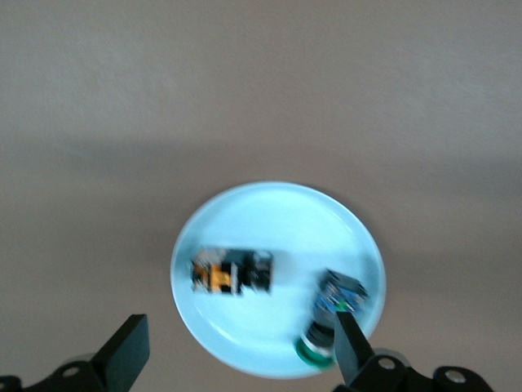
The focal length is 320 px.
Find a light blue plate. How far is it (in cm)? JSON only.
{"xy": [250, 330], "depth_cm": 30.3}
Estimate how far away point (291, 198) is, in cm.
26.9
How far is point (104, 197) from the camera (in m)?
0.290
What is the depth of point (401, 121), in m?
0.251
